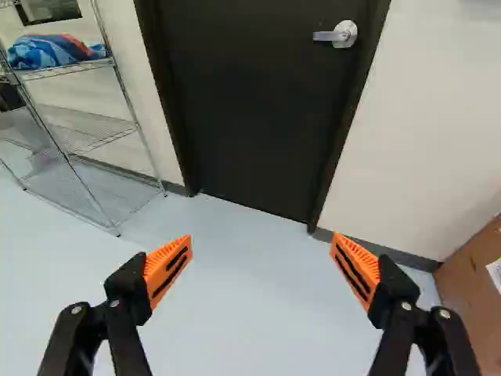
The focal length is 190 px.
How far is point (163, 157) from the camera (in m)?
1.315
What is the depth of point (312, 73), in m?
0.742
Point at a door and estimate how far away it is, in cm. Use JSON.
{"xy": [250, 102], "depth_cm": 90.6}
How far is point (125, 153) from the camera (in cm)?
144.0
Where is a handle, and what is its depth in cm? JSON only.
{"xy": [337, 34], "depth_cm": 59.7}
